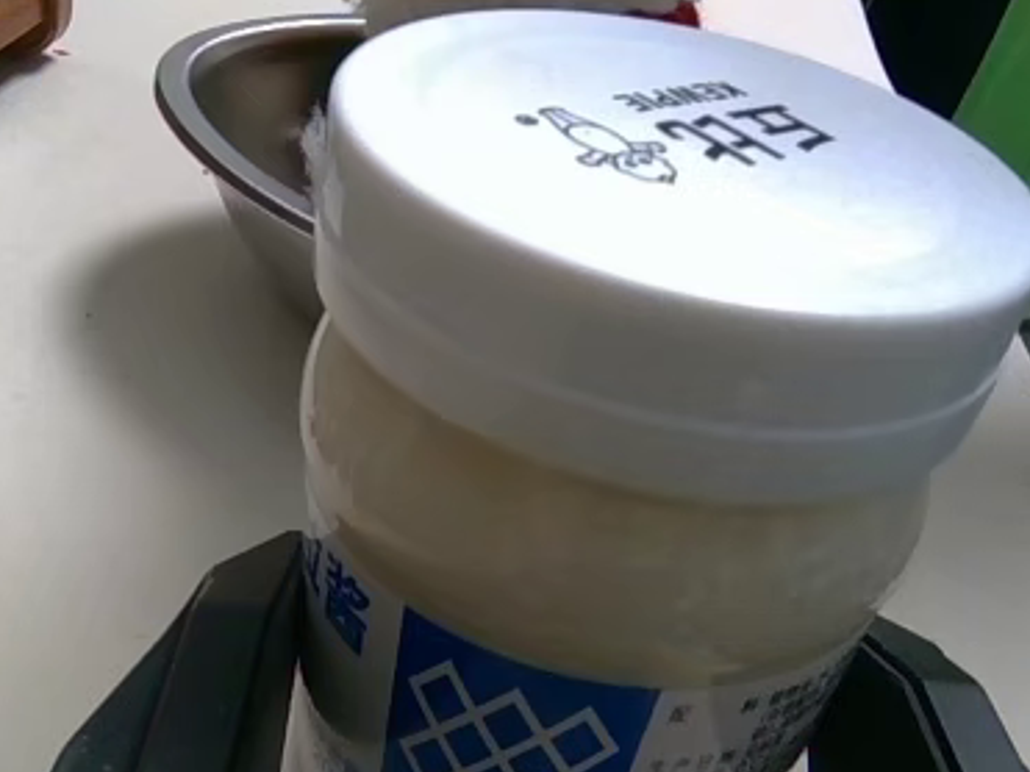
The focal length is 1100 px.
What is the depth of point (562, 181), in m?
0.069
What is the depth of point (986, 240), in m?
0.074
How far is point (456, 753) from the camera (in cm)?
8.9
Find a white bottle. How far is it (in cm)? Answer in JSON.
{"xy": [673, 298], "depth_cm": 6.1}
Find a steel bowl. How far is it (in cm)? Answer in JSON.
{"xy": [242, 84], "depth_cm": 24.7}
